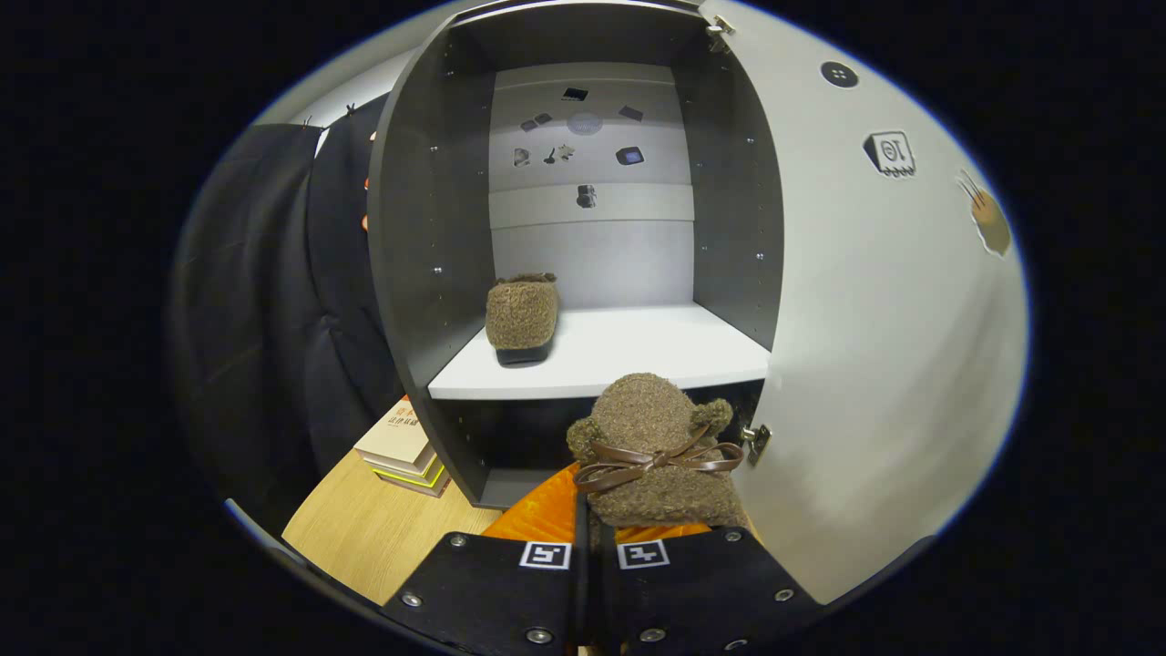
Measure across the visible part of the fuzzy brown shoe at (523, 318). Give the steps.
Physical size ≈ 7.0 cm
Edges: (485, 318), (557, 318)
Apparent size = 557 − 485 = 72 px
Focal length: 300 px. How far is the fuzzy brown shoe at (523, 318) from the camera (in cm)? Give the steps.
Depth = focal length × physical size ÷ apparent size = 300 × 7.0 ÷ 72 = 29.2 cm
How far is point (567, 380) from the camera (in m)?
0.257
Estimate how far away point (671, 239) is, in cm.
46.1
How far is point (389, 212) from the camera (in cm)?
18.0
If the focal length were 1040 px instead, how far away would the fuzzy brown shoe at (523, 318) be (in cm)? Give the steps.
Depth = focal length × physical size ÷ apparent size = 1040 × 7.0 ÷ 72 = 101.1 cm
